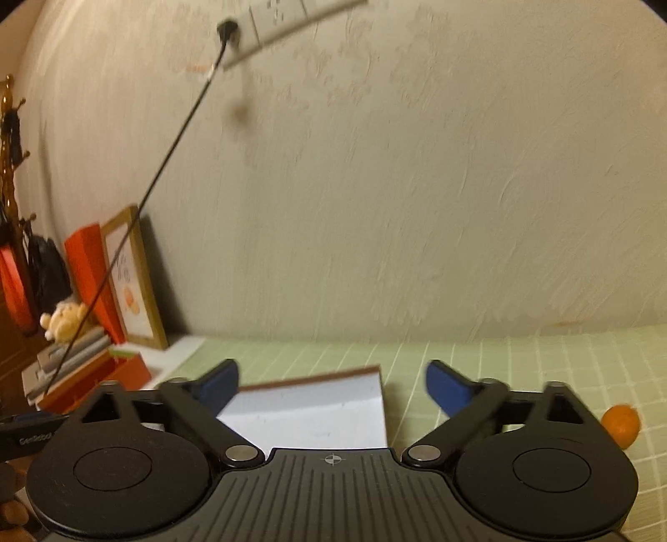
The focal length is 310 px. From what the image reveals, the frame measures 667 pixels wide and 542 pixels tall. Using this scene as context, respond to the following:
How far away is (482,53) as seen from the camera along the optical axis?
26.0 cm

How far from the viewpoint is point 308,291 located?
50.6 centimetres

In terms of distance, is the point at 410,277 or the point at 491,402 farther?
the point at 410,277

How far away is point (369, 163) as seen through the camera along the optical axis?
38.4cm

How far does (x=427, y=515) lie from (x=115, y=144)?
892 millimetres

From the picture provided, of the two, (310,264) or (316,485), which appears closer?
(316,485)

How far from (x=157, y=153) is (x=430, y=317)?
0.613m

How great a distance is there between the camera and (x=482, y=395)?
0.080 m

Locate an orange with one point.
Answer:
(621, 424)

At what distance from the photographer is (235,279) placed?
0.571 meters

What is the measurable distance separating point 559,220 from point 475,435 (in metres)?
0.361

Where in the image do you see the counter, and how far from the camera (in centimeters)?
[521,359], 32.4 centimeters

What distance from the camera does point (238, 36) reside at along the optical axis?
0.359 metres

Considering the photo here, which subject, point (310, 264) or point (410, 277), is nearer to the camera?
point (410, 277)

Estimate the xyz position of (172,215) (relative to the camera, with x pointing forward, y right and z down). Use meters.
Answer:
(0.582, -0.337, -0.150)

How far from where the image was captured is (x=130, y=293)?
2.202ft

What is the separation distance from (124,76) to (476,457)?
0.886m

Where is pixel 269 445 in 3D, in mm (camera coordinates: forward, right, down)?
(311, -70, 176)

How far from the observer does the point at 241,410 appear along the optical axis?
0.370 meters
